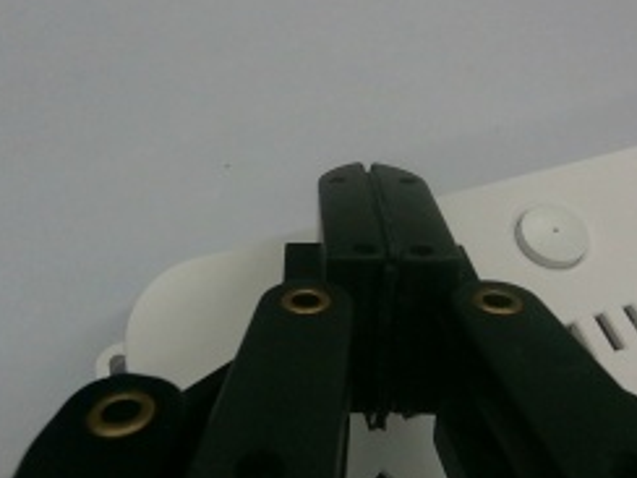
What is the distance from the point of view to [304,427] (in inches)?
2.17

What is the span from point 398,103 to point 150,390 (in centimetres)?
14.1

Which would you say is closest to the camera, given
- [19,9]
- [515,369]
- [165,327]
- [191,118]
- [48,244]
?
[515,369]

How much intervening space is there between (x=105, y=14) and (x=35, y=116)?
0.173ft

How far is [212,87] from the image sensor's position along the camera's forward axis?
0.187 m

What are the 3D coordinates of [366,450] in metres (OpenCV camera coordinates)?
(0.007, 0.033, 0.087)

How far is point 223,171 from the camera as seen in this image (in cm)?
16.8

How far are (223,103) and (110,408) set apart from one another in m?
0.137

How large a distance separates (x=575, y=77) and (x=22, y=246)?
0.180 metres

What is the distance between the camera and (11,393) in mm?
132

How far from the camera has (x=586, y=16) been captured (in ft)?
0.673

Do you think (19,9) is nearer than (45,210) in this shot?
No

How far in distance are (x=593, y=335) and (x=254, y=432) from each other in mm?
78

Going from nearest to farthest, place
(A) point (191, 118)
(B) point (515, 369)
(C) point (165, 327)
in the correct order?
(B) point (515, 369), (C) point (165, 327), (A) point (191, 118)

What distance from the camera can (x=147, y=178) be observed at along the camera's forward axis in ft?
0.547

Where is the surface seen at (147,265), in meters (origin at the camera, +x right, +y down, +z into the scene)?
(-0.045, 0.007, 0.151)

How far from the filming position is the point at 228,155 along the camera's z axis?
0.560 feet

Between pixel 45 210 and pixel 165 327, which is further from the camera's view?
pixel 45 210

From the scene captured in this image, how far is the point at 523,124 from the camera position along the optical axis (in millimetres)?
177

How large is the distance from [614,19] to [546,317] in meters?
0.179

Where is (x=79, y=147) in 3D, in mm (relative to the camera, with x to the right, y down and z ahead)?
(-73, -28, 174)

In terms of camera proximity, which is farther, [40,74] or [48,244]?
[40,74]

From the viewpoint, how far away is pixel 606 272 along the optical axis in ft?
0.370
